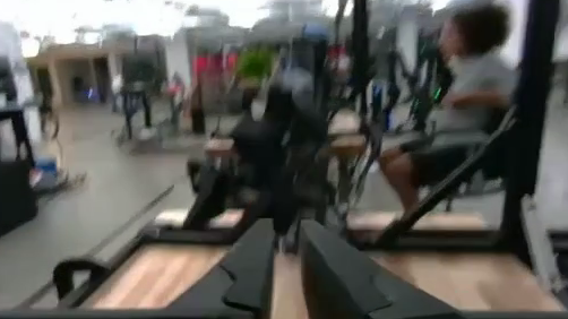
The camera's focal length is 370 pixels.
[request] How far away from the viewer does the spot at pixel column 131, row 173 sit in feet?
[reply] 14.6 ft
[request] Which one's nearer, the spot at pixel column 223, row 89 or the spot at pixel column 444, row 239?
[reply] The spot at pixel column 444, row 239
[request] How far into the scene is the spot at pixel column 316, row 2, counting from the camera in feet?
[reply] 16.3 ft
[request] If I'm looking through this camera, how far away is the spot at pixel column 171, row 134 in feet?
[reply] 17.8 ft
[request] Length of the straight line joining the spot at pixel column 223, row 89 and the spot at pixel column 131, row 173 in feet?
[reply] 5.8 ft
